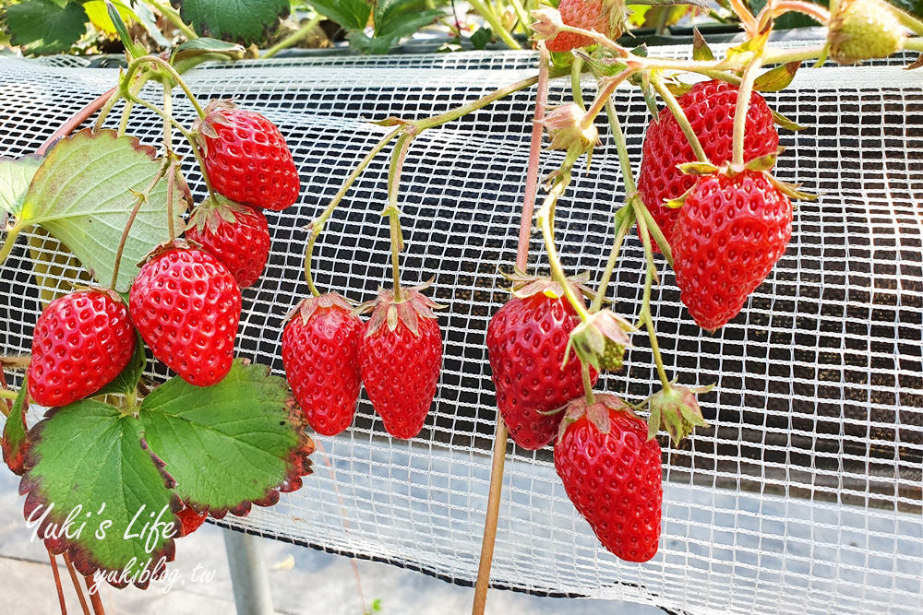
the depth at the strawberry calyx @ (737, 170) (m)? Roughly 0.299 metres from the viewpoint.
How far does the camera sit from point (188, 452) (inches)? I'd estimate 15.1 inches.
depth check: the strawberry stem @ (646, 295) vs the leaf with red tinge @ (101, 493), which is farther My answer is the leaf with red tinge.
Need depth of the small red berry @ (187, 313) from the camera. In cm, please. About 33.9 centimetres.
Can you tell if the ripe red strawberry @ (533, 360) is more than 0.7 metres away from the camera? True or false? false
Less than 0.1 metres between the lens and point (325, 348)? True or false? false
